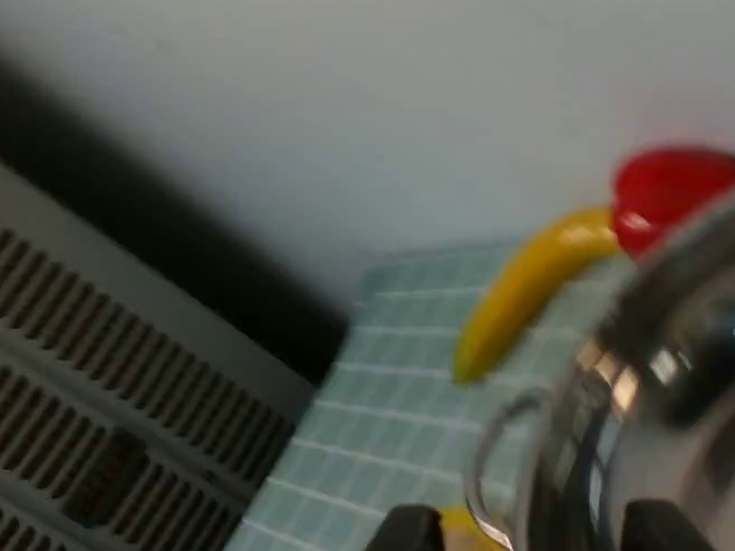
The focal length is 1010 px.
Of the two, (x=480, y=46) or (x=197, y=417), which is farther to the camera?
(x=197, y=417)

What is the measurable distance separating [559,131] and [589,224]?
0.086m

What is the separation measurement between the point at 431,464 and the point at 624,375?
290mm

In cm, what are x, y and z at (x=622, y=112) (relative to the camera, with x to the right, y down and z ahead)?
(15.7, -10.1, 61.5)

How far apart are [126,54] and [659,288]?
56.6cm

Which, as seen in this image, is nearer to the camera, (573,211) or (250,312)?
(573,211)

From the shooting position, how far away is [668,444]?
1.547 feet

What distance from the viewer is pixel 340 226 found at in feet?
3.238

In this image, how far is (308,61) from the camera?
75.9 cm

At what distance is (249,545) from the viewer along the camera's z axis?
89.3 centimetres

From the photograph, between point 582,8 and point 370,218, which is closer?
point 582,8

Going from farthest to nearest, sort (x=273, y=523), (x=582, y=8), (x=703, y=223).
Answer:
(x=273, y=523)
(x=582, y=8)
(x=703, y=223)

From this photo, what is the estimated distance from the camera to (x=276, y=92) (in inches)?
32.30

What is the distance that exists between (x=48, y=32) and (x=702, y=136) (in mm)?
603

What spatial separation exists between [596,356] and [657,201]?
0.145 m

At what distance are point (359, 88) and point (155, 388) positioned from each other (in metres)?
0.424

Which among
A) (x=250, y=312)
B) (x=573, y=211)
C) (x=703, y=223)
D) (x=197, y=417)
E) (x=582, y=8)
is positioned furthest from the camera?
(x=250, y=312)

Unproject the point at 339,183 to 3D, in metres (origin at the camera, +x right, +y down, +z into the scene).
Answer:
(-0.024, -0.081, 0.905)

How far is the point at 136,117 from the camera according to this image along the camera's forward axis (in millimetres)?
996

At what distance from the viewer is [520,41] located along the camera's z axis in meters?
0.610

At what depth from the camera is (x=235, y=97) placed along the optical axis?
0.865 m

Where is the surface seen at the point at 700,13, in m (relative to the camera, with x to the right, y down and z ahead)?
(0.171, -0.135, 0.509)

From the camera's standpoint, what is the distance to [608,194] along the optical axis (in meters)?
0.702
